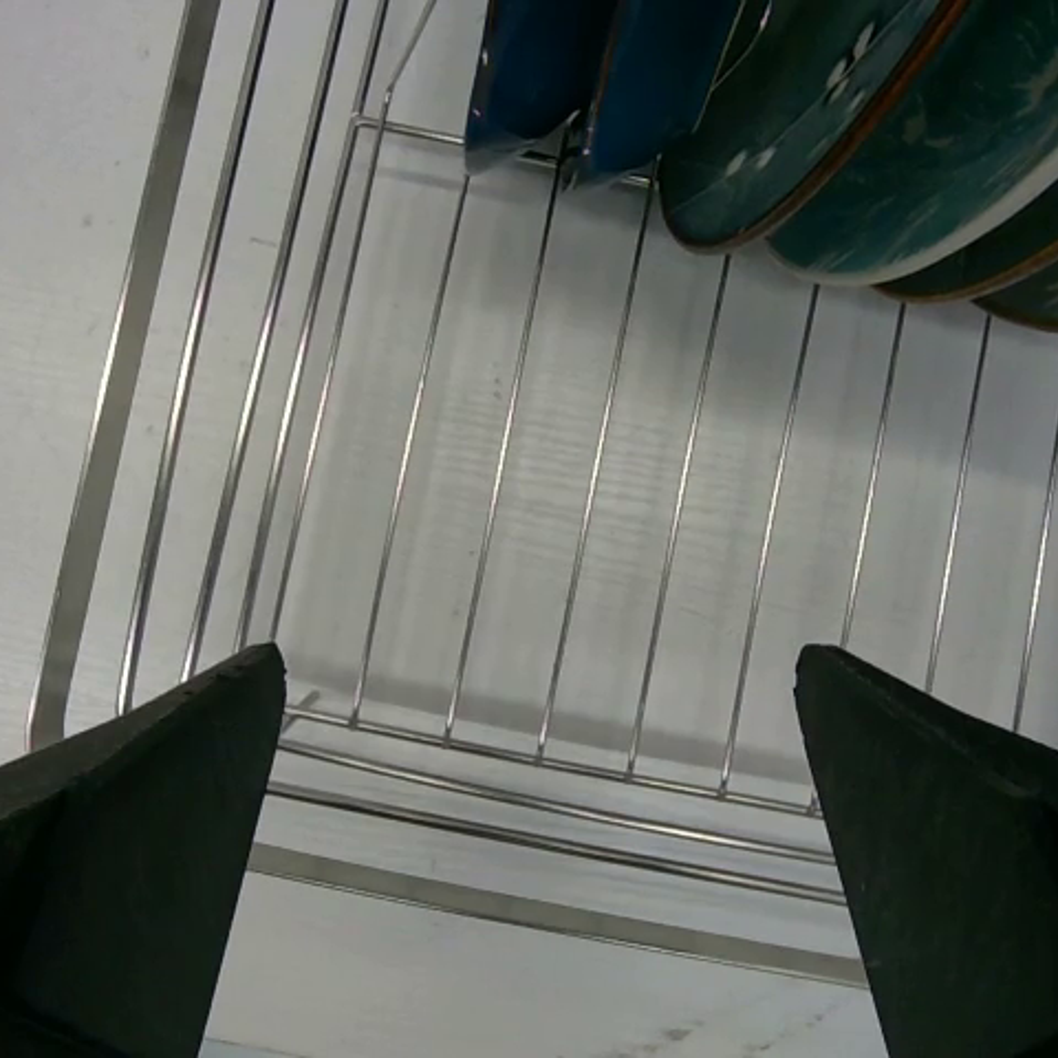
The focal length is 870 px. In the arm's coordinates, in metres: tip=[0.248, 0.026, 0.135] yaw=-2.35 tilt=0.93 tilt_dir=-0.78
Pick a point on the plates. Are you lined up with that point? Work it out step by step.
Plates: pixel (979, 133)
Spot straight below the gripper: (536, 641)
Offset right in the picture ~ 0.093 m
Offset up in the picture ~ 0.109 m
Picture right, in the arm's axes = (cos(yaw), sin(yaw)) = (cos(-2.35), sin(-2.35)) = (-0.703, -0.711)
Picture up, in the arm's axes = (-sin(yaw), cos(yaw)) = (0.711, -0.703)
Move = offset right * picture right + offset up * picture up = 0.093 * (-0.703, -0.711) + 0.109 * (0.711, -0.703) = (0.012, -0.143) m
Target = tip + move = (0.248, 0.026) + (0.012, -0.143) = (0.260, -0.117) m
Distance to move = sqrt(0.012**2 + (-0.143)**2) = 0.144 m
Lined up (within 0.02 m)? 0.144 >= 0.02, so no
